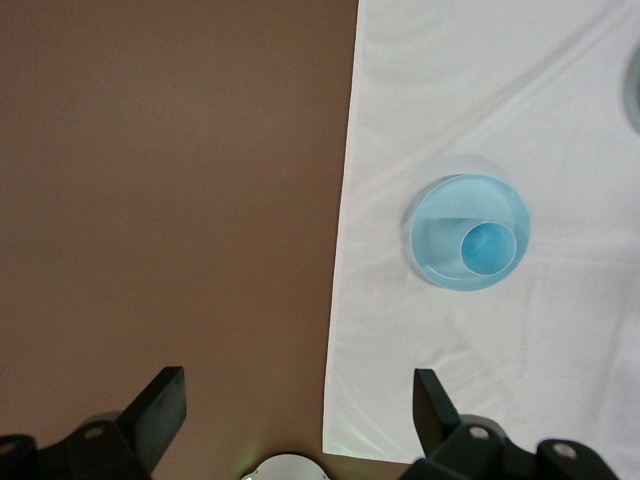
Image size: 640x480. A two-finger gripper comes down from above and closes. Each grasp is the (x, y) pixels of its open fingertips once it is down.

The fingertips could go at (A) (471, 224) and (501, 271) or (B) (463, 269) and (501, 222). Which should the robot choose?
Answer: B

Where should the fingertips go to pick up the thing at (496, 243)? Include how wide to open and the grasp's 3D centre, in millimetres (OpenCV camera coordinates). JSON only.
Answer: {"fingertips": [[469, 272], [504, 222]], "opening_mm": 89, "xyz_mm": [243, 6, 574]}

